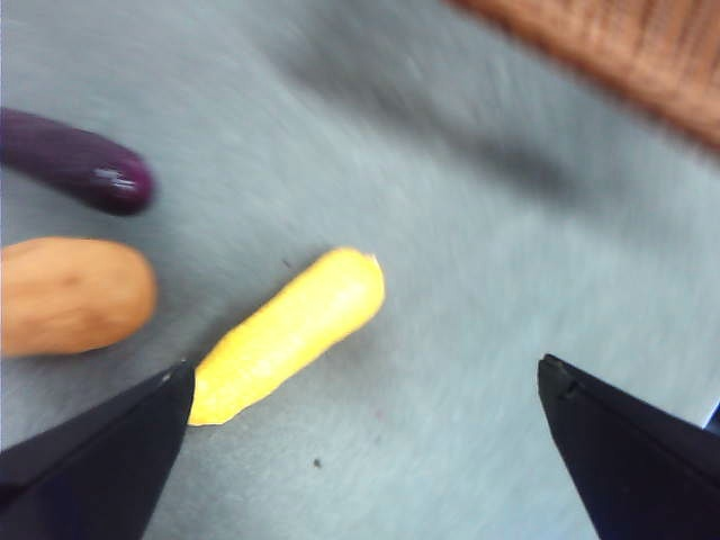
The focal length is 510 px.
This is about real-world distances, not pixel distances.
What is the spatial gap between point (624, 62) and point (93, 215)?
1.056ft

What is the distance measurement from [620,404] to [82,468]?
0.328 ft

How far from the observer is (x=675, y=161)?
0.404m

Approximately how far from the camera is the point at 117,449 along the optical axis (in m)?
0.097

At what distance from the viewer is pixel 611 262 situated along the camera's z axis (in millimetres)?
359

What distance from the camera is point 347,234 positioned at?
344 millimetres

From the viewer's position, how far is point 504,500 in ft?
0.945

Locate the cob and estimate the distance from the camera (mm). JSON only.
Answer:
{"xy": [287, 333], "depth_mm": 273}

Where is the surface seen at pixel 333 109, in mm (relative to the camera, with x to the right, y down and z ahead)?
(-26, -121, 384)

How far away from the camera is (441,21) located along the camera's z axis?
1.422 ft

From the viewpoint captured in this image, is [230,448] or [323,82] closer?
[230,448]

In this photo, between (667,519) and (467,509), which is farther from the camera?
(467,509)

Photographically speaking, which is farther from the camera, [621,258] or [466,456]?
[621,258]

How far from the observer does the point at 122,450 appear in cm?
9.8

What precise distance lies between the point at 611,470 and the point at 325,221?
0.266 metres

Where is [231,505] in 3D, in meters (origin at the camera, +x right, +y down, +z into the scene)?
(-0.073, 0.124, 0.272)

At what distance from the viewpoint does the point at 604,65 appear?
0.878 ft

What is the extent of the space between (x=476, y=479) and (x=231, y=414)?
0.142 metres
